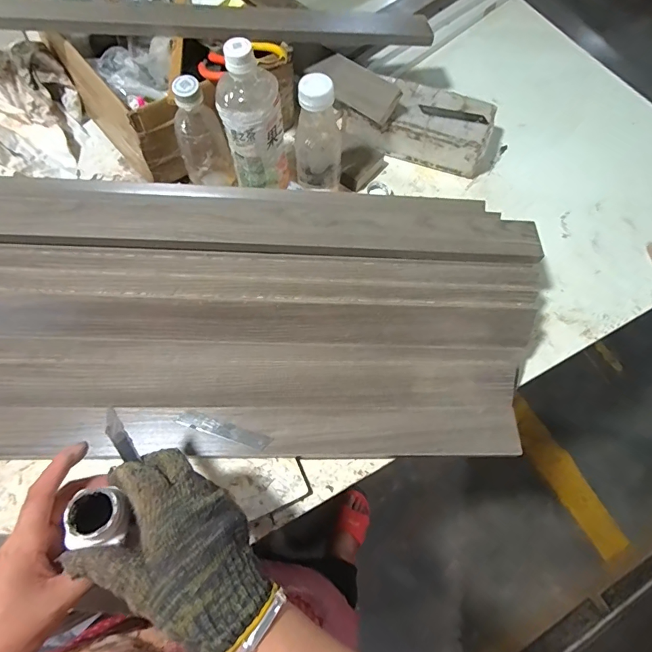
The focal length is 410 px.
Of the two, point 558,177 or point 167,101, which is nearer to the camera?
point 167,101

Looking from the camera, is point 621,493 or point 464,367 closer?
point 464,367

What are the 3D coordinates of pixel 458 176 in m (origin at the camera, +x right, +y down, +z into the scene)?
(0.204, -0.232, 0.631)

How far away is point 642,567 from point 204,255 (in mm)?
1459

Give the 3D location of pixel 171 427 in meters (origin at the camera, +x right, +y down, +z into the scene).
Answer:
(-0.162, 0.106, 0.428)

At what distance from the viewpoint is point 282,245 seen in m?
0.45

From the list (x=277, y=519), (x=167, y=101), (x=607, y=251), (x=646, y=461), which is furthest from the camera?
(x=646, y=461)

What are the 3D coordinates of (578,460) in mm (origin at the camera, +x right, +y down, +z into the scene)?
(861, 457, 1390)

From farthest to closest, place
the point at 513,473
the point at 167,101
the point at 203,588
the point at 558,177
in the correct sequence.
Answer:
the point at 513,473 > the point at 558,177 > the point at 167,101 > the point at 203,588

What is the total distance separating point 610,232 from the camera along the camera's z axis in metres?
0.60

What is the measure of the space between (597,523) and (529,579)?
28.7 cm

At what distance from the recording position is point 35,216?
44.1 cm

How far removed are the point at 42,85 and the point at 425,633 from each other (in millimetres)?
1468

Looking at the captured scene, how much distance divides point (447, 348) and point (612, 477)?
4.661 feet

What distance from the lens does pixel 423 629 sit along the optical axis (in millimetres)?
1129

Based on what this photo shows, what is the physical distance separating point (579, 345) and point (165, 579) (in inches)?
20.18

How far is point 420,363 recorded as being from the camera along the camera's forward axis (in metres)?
0.45

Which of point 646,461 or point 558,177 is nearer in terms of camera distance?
point 558,177

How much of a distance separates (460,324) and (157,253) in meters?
0.34

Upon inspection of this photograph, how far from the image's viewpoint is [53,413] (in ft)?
1.41

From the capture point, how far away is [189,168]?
1.812 feet

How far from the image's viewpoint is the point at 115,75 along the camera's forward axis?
1.692ft

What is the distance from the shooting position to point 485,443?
1.434ft
